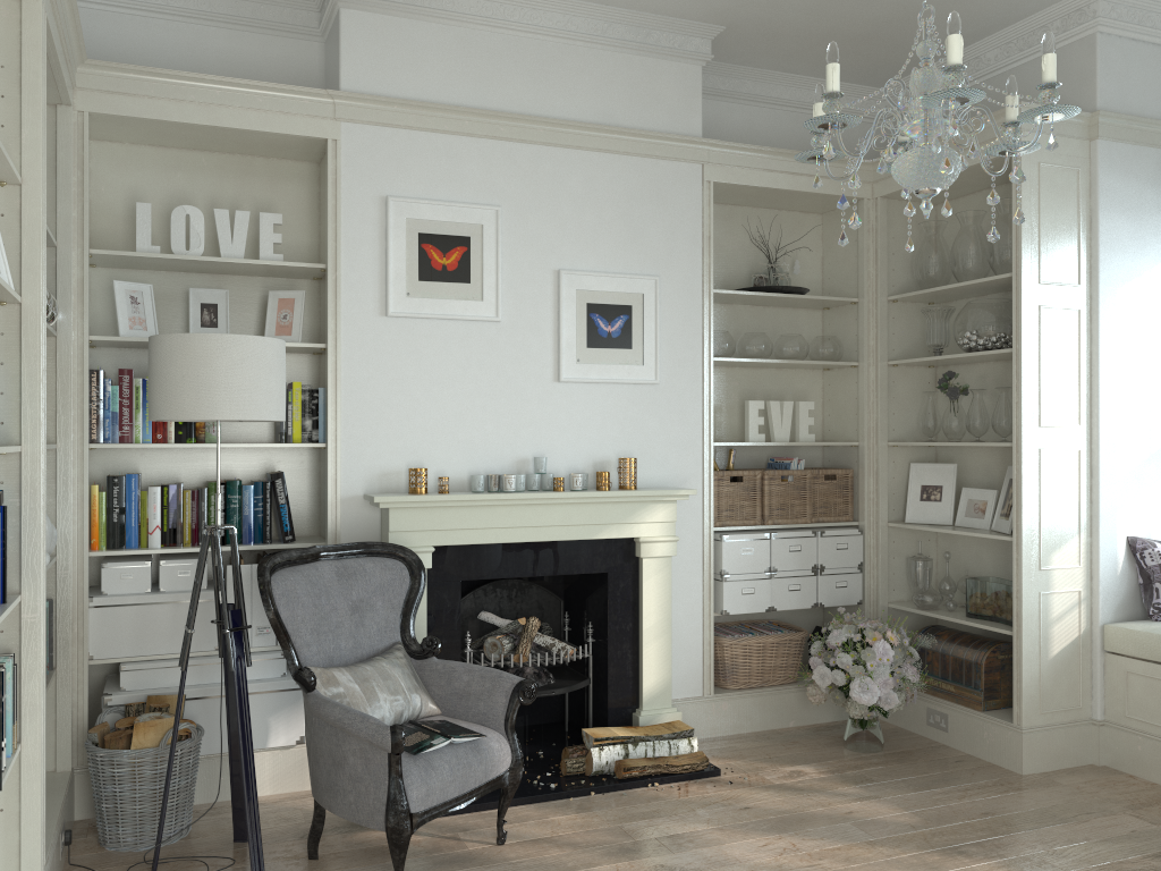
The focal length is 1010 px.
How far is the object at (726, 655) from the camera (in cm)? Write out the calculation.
Edges: (725, 623), (725, 687)
Physical span: about 31.6 cm
Span in the image = 687 - 623 = 64 px
Depth = focal length * physical span / span in the image = 1010 * 31.6 / 64 = 498.7 cm
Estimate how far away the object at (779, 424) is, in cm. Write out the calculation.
Edges: (744, 421), (815, 421)
Physical span: about 35.8 cm
Span in the image = 815 - 744 = 71 px
Depth = focal length * physical span / span in the image = 1010 * 35.8 / 71 = 509.3 cm
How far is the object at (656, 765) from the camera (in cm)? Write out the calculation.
Edges: (614, 770), (708, 761)
Physical span: about 38.9 cm
Span in the image = sqrt((708 - 614)^2 + (770 - 761)^2) = 94 px
Depth = focal length * physical span / span in the image = 1010 * 38.9 / 94 = 418.0 cm
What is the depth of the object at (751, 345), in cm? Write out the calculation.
Edges: (736, 345), (772, 345)
Physical span: about 18.2 cm
Span in the image = 772 - 736 = 36 px
Depth = focal length * physical span / span in the image = 1010 * 18.2 / 36 = 510.6 cm
